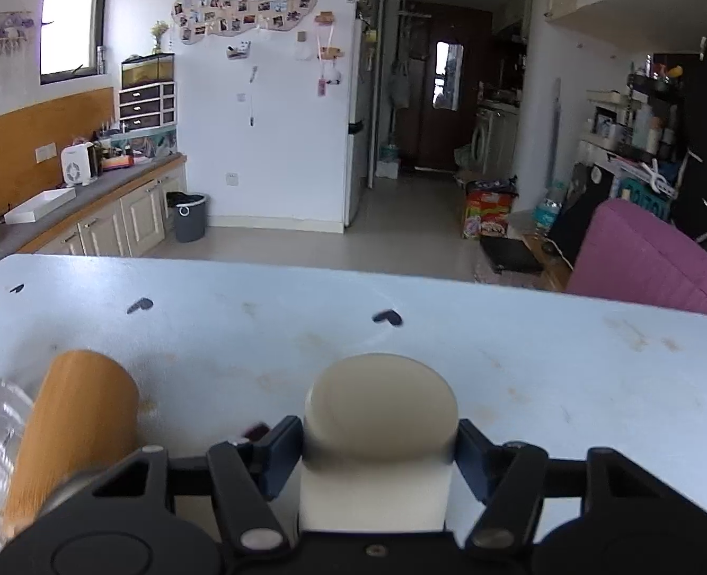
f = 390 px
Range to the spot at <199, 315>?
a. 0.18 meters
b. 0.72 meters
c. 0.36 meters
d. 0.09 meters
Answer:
c
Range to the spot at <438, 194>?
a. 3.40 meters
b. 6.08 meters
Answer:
a
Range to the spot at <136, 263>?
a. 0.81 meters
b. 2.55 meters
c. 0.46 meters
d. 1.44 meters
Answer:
c
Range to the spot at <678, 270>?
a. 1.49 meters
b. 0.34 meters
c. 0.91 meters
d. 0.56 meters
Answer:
d
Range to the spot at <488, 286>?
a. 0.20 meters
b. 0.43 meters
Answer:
b
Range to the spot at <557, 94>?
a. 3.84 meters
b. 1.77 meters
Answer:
b
